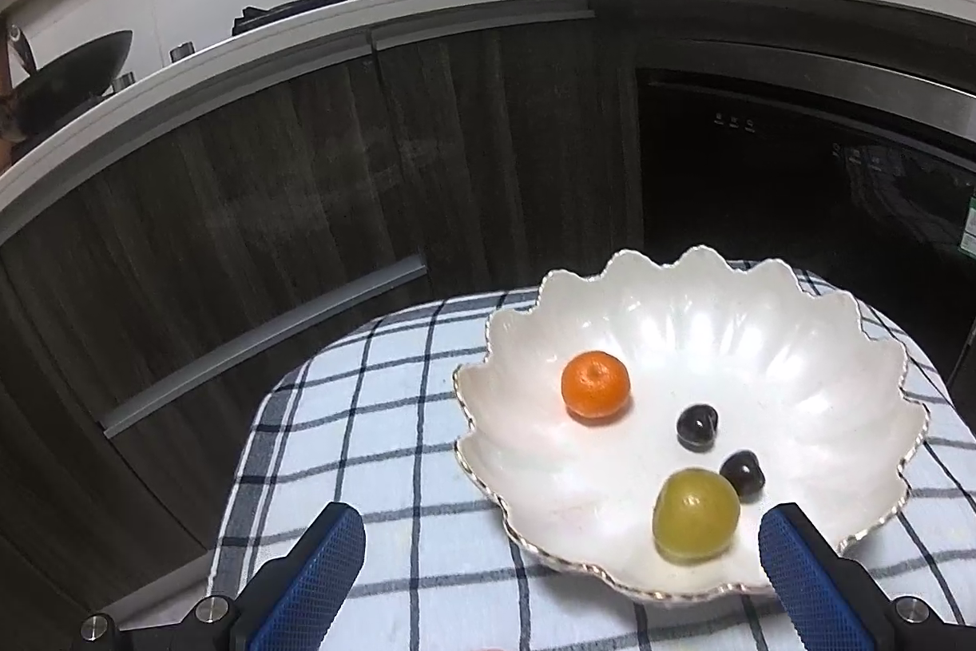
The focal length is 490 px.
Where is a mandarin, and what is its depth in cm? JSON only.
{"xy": [596, 387], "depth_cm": 32.0}
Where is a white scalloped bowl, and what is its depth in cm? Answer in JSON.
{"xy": [807, 337], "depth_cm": 33.2}
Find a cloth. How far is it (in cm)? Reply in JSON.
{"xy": [408, 465], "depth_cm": 32.8}
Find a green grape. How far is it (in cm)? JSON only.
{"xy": [693, 514], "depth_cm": 22.7}
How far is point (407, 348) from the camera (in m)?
0.43
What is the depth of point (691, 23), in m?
0.55
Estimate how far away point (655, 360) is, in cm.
37.6
